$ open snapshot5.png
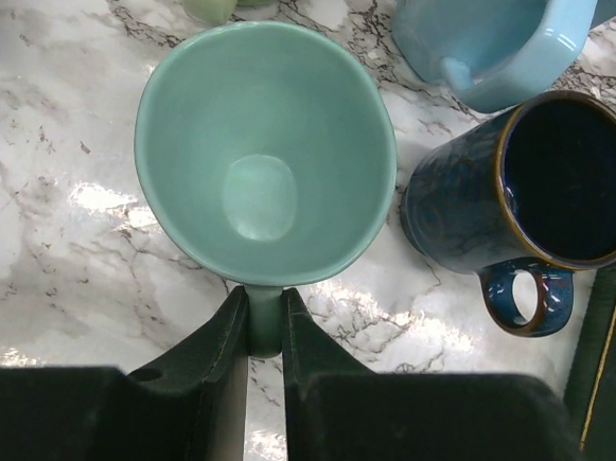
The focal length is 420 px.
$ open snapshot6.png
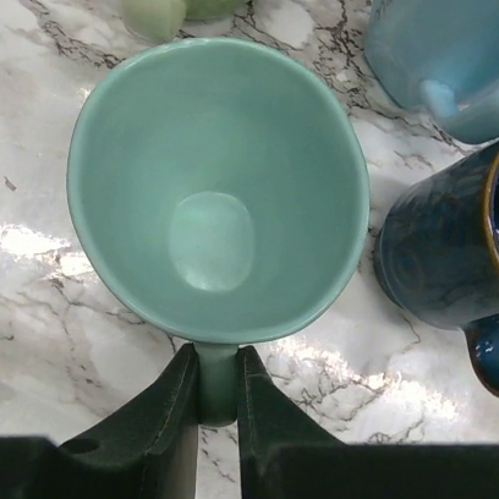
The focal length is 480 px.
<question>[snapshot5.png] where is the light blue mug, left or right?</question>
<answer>Right.</answer>
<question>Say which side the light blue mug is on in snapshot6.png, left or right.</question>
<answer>Right.</answer>
